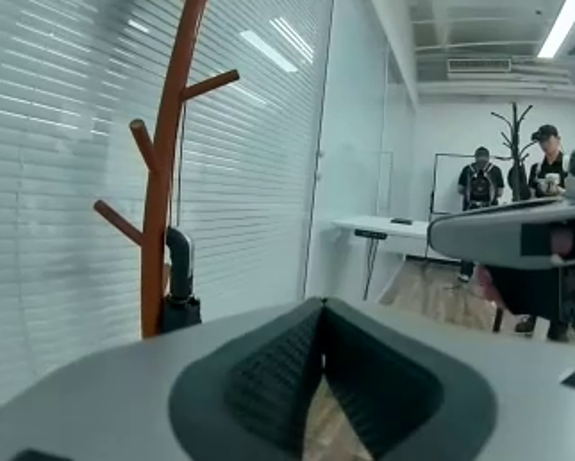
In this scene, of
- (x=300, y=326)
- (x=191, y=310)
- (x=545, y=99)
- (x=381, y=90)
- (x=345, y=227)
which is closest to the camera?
(x=300, y=326)

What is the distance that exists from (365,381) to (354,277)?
1693 millimetres

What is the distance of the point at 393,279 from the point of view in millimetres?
3003

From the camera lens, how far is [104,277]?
17.74 inches

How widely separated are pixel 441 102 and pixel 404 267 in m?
2.446

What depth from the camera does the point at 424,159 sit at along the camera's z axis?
11.371ft

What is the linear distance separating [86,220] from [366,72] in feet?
5.282

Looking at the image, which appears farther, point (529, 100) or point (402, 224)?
point (529, 100)

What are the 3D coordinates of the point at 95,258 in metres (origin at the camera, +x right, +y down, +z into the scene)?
(-0.330, 0.060, 0.430)

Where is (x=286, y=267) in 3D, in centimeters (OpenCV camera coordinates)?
(-0.4, 13.1, 97.7)

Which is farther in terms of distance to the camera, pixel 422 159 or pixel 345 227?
pixel 422 159

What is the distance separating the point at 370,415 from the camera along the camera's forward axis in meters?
0.085

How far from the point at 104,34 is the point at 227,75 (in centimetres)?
25.1

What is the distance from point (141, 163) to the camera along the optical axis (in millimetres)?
468

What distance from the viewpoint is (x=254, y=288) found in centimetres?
84.3

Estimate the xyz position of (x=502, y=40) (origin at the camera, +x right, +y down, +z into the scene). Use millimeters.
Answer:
(2895, -2419, 2338)

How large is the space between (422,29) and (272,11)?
3396mm

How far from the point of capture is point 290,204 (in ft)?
3.045

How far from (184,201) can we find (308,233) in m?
0.583

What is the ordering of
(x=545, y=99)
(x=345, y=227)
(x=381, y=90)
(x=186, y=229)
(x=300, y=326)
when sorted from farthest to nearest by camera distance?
(x=545, y=99)
(x=381, y=90)
(x=345, y=227)
(x=186, y=229)
(x=300, y=326)

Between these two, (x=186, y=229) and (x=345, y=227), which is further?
(x=345, y=227)

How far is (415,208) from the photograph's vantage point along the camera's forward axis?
3596 mm

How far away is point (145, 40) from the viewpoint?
1.294 feet
